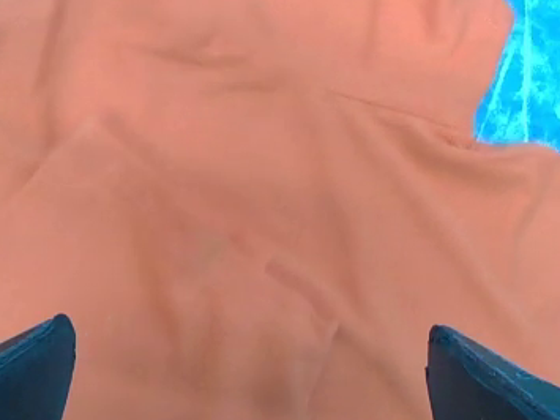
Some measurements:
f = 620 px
Q1. Verify: TCP axis passes within 30 mm of the orange cloth at (x=185, y=135). True or false?
A1. false

Q2. How far ahead along the tool axis is the orange cloth at (x=185, y=135) from the TCP? Use millimetres.
A2. 140 mm or so.

